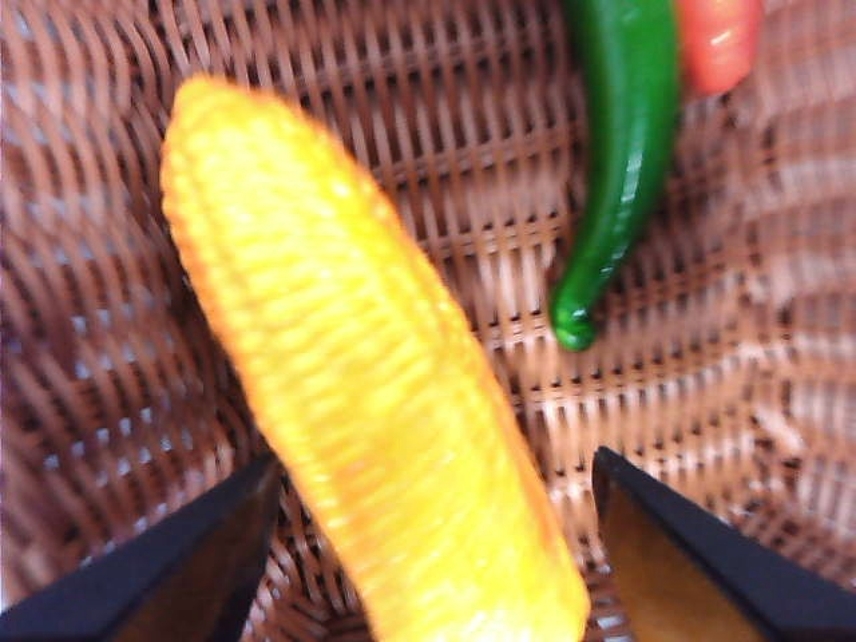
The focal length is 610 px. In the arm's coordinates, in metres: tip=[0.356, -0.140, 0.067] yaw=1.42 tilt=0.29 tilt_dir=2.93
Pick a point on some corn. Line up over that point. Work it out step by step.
Corn: pixel (376, 403)
Going straight down, the gripper lands at: (442, 467)
Error right in the picture ≈ -0.012 m
Error up in the picture ≈ 0.016 m
Picture right, in the arm's axes = (cos(yaw), sin(yaw)) = (cos(1.42), sin(1.42)) = (0.150, 0.989)
Picture up, in the arm's axes = (-sin(yaw), cos(yaw)) = (-0.989, 0.150)
Move = error right × picture right + error up × picture up = -0.012 × (0.150, 0.989) + 0.016 × (-0.989, 0.150) = (-0.018, -0.009) m
Target = tip + move = (0.356, -0.140) + (-0.018, -0.009) = (0.338, -0.149) m
Length of the move = √((-0.018)² + (-0.009)²) = 0.02012 m
Lined up before moving (within 0.02 m)? 0.02012 ≥ 0.02, so no
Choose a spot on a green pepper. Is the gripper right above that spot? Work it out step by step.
Green pepper: pixel (615, 175)
Going straight down, the gripper lands at: (442, 467)
Error right in the picture ≈ 0.038 m
Error up in the picture ≈ 0.060 m
Picture right, in the arm's axes = (cos(yaw), sin(yaw)) = (cos(1.42), sin(1.42)) = (0.150, 0.989)
Picture up, in the arm's axes = (-sin(yaw), cos(yaw)) = (-0.989, 0.150)
Move = error right × picture right + error up × picture up = 0.038 × (0.150, 0.989) + 0.060 × (-0.989, 0.150) = (-0.054, 0.047) m
Target = tip + move = (0.356, -0.140) + (-0.054, 0.047) = (0.302, -0.093) m
Length of the move = √((-0.054)² + 0.047²) = 0.072 m
Lined up (within 0.02 m)? 0.072 ≥ 0.02, so no
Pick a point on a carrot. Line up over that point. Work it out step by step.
Carrot: pixel (716, 40)
Going straight down, the gripper lands at: (442, 467)
Error right in the picture ≈ 0.060 m
Error up in the picture ≈ 0.089 m
Picture right, in the arm's axes = (cos(yaw), sin(yaw)) = (cos(1.42), sin(1.42)) = (0.150, 0.989)
Picture up, in the arm's axes = (-sin(yaw), cos(yaw)) = (-0.989, 0.150)
Move = error right × picture right + error up × picture up = 0.060 × (0.150, 0.989) + 0.089 × (-0.989, 0.150) = (-0.079, 0.073) m
Target = tip + move = (0.356, -0.140) + (-0.079, 0.073) = (0.277, -0.067) m
Length of the move = √((-0.079)² + 0.073²) = 0.108 m
Lined up before moving (within 0.02 m)? 0.108 ≥ 0.02, so no
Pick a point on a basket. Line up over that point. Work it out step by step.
Basket: pixel (403, 134)
Going straight down, the gripper lands at: (442, 467)
Error right in the picture ≈ -0.008 m
Error up in the picture ≈ 0.074 m
Picture right, in the arm's axes = (cos(yaw), sin(yaw)) = (cos(1.42), sin(1.42)) = (0.150, 0.989)
Picture up, in the arm's axes = (-sin(yaw), cos(yaw)) = (-0.989, 0.150)
Move = error right × picture right + error up × picture up = -0.008 × (0.150, 0.989) + 0.074 × (-0.989, 0.150) = (-0.074, 0.003) m
Target = tip + move = (0.356, -0.140) + (-0.074, 0.003) = (0.282, -0.137) m
Length of the move = √((-0.074)² + 0.003²) = 0.074 m
Lined up before moving (within 0.02 m)? 0.074 ≥ 0.02, so no
